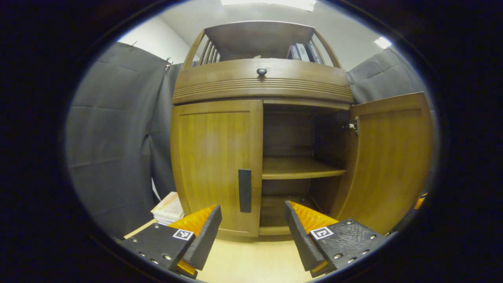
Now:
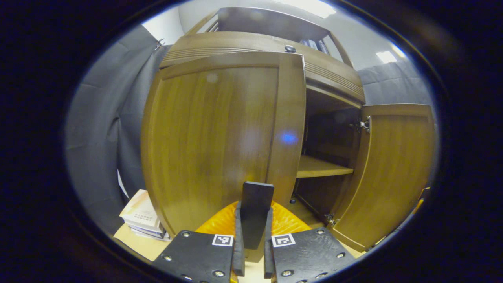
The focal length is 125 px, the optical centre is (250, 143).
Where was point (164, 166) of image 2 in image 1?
[201, 158]
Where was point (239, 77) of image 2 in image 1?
[231, 113]
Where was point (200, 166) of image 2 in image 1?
[219, 156]
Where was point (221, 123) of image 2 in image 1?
[226, 136]
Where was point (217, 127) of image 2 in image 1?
[225, 138]
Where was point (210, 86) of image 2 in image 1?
[219, 119]
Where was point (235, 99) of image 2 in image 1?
[231, 124]
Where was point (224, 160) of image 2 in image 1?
[229, 153]
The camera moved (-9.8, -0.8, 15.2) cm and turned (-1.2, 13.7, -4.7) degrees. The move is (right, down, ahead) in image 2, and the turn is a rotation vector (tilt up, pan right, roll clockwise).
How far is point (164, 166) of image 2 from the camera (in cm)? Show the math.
Match in image 1: (201, 158)
Lens distortion: too large to triangulate
Depth by eye ≈ 14.1 cm
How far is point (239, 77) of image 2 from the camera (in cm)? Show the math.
Match in image 1: (231, 113)
Lens distortion: too large to triangulate
Depth by eye ≈ 13.4 cm
